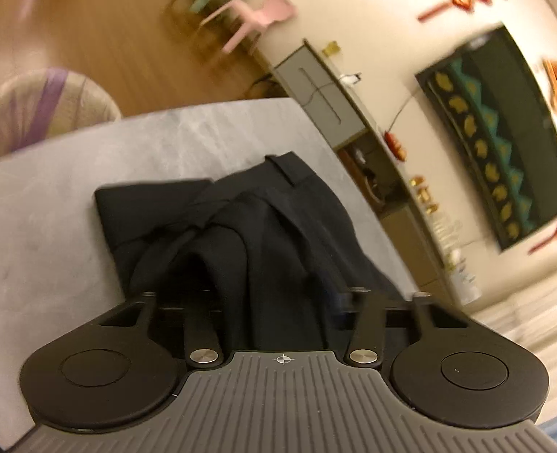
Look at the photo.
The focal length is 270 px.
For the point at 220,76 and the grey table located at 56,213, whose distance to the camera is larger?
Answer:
the point at 220,76
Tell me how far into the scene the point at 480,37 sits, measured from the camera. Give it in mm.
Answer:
~1093 millimetres
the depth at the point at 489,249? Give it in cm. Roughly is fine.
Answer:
~178 centimetres
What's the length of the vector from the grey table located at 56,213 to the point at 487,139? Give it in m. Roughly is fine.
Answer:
~2.07 metres
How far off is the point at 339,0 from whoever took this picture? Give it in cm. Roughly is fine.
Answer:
~144 centimetres
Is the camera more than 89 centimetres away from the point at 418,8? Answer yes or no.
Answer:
yes
